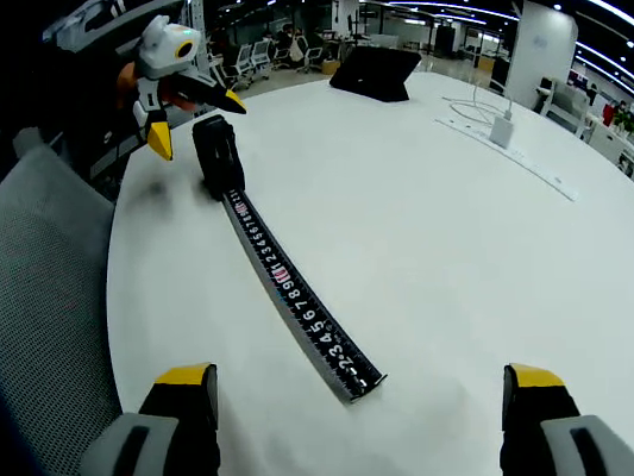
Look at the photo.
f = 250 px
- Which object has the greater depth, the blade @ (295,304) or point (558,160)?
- I think point (558,160).
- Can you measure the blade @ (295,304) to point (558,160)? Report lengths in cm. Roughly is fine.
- Roughly 59 centimetres in a straight line.
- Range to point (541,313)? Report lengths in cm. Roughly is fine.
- The camera is 14 centimetres from point (541,313).
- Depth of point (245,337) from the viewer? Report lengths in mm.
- Maybe 166 millimetres.
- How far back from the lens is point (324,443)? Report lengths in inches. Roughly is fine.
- That's 4 inches.
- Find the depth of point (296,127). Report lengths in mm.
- Point (296,127) sits about 409 millimetres away.
